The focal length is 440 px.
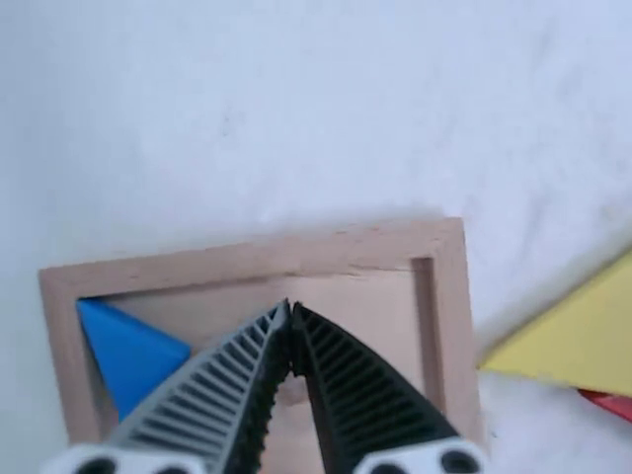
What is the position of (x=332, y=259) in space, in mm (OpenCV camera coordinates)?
(4, 6, 123)

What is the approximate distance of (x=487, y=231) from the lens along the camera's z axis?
0.126m

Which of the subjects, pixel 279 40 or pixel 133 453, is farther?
pixel 279 40

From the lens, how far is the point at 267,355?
103mm

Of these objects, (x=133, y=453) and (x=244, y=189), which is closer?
(x=133, y=453)

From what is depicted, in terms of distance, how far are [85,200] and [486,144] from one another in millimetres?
115

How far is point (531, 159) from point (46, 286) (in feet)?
0.455

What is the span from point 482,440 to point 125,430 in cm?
9.5

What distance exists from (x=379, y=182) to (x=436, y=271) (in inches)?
1.15

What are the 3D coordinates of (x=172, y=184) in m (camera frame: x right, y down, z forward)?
(-0.041, -0.016, 0.128)

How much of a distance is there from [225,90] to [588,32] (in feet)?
0.326

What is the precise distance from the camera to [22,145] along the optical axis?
12.9cm

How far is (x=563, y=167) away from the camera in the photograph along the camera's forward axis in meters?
0.123

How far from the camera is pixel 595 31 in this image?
120mm

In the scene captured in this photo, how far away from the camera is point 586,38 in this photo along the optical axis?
12.0cm

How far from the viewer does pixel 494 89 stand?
0.122 m

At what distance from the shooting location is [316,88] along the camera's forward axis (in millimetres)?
124

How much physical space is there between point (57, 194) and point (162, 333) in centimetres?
5.0

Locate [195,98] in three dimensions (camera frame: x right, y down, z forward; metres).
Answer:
(-0.034, -0.039, 0.125)

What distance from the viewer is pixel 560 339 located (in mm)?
120
